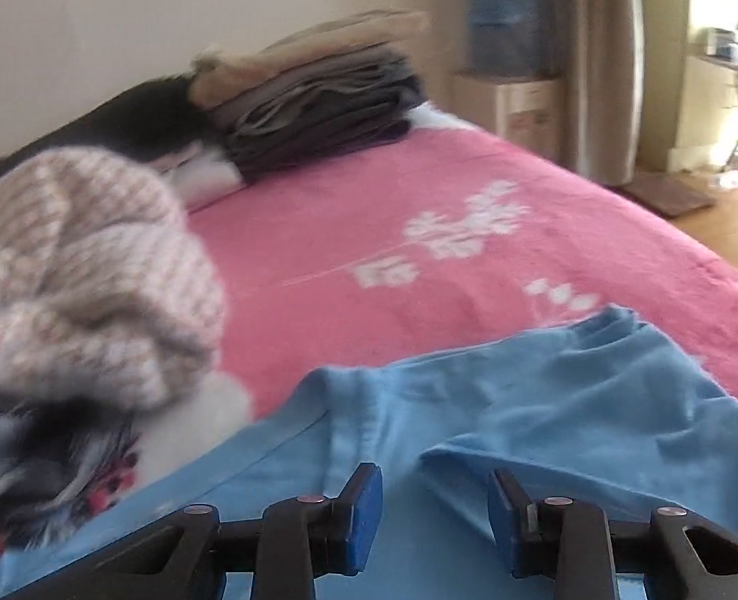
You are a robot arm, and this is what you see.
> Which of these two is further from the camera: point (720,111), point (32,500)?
Point (720,111)
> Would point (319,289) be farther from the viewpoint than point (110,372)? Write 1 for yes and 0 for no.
1
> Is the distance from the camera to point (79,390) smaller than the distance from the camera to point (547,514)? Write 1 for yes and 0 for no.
0
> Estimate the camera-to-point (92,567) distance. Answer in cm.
Roughly 7.1 cm
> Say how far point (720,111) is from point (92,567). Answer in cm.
Roughly 204.4 cm
